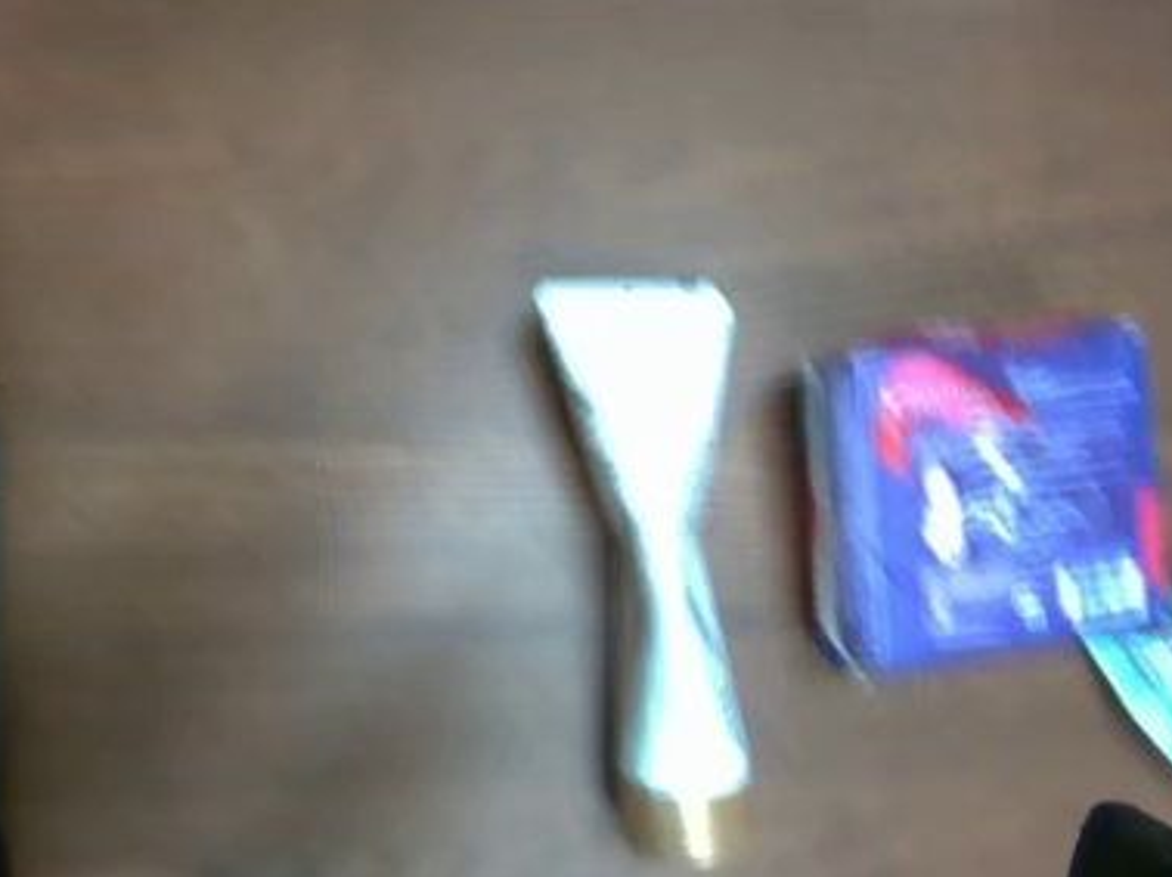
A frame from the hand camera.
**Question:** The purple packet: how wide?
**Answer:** 13.0 cm.

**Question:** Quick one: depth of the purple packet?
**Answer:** 36.6 cm.

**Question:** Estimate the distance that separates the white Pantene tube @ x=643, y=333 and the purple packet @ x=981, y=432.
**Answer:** 12.8 cm.

